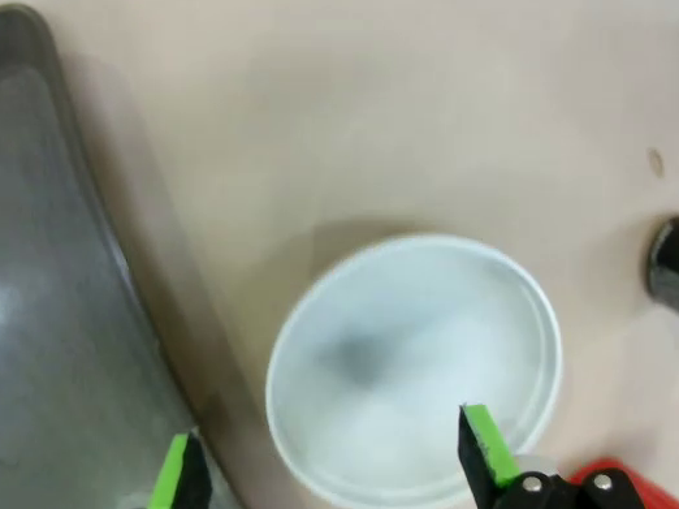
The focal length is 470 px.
In three-dimensional space, how far apart are the surface at (120, 29) and the surface at (658, 247)? Answer in centimeters. 29 cm
How far from the camera would you say the surface at (606, 384) is? Answer in centimeters. 26 cm
Tell me whether the surface at (396, 382) is closer to the camera than the surface at (120, 29). Answer yes or no. no
